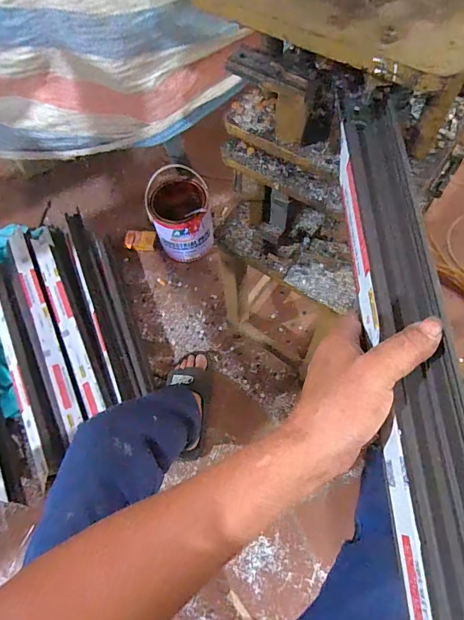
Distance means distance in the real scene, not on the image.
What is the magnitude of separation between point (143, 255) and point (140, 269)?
0.147 ft

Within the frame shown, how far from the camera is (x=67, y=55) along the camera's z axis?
92.1 cm

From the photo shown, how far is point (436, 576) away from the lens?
0.764 ft

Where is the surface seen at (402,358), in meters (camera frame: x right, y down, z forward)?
(0.115, 0.033, 0.269)

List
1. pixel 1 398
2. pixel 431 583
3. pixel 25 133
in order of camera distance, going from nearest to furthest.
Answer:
pixel 431 583, pixel 1 398, pixel 25 133

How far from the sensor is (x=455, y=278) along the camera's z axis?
3.695 ft

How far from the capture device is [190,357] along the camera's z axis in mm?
1034

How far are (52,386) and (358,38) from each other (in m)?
0.94

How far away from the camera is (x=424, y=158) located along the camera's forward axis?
1.561 ft

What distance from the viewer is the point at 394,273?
324 millimetres

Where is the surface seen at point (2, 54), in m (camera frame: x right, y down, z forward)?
(-0.550, -0.611, 0.954)

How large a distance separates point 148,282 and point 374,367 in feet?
3.21

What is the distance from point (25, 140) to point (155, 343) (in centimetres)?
72.5

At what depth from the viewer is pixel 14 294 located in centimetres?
110.1

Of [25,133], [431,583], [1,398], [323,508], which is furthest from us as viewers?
[25,133]

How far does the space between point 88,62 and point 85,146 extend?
0.28 metres

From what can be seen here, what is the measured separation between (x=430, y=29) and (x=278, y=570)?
95.2cm

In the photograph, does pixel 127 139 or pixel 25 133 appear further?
pixel 25 133

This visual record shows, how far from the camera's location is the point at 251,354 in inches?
40.96

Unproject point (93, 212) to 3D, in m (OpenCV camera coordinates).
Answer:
(-0.446, -0.313, 1.278)

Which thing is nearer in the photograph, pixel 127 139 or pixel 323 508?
pixel 323 508

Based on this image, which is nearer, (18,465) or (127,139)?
(18,465)

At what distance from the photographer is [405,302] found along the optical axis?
0.31 meters
